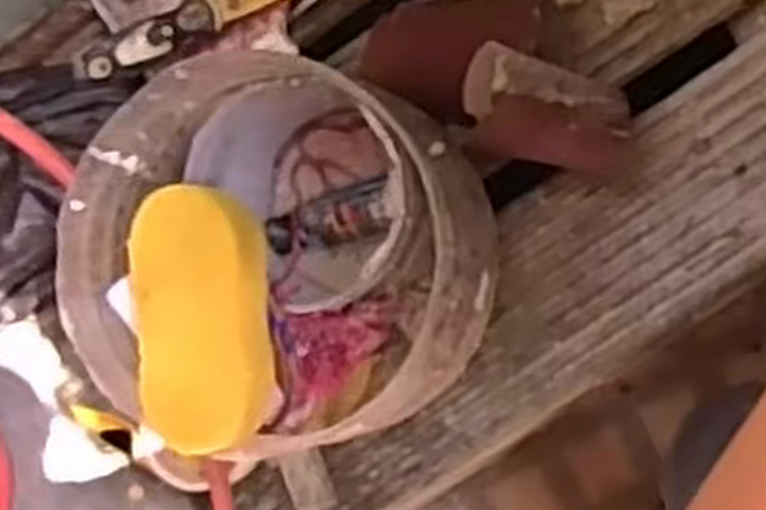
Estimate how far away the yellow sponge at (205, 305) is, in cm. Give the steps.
Opposite edges: (188, 184), (215, 458)
Physical size ~ 16.2 cm
Size in the image = sqrt((215 - 188)**2 + (458 - 184)**2) = 275 px
Focal length ~ 1290 px
Depth = focal length * physical size / size in the image = 1290 * 16.2 / 275 = 76.0 cm
